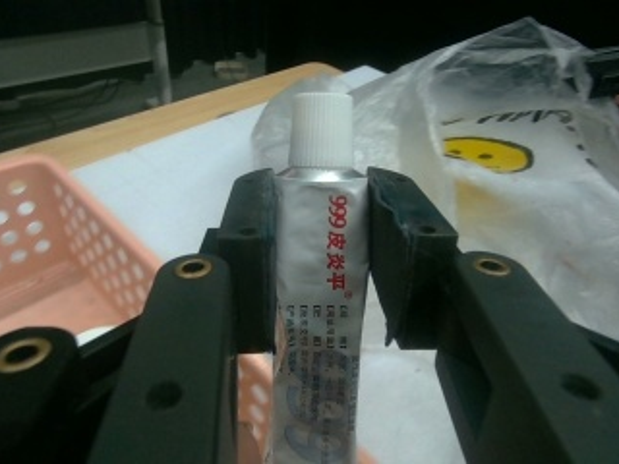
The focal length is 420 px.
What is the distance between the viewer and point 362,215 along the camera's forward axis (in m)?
0.093

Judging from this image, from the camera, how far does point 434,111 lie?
0.213m

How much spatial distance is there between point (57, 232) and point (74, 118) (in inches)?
66.55

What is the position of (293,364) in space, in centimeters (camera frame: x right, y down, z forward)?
(-0.4, 3.1, 9.8)

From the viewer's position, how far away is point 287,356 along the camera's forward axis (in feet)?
0.322

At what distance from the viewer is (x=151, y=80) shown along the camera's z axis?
1854 millimetres

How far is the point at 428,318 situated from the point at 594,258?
13.91 inches

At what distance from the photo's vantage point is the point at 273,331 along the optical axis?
8.5 cm

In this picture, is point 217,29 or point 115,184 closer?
point 115,184

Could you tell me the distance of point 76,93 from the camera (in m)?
1.811

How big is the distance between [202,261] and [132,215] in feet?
0.945

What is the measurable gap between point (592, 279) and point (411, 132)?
23.3cm

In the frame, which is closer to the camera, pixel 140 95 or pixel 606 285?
pixel 606 285

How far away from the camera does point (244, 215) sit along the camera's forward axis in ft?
0.274

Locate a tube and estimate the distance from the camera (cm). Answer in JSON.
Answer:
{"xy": [322, 290], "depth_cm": 9.6}

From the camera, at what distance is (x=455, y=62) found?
237 millimetres

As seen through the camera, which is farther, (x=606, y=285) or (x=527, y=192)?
(x=527, y=192)

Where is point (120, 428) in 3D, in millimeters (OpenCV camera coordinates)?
(-20, 21, 44)
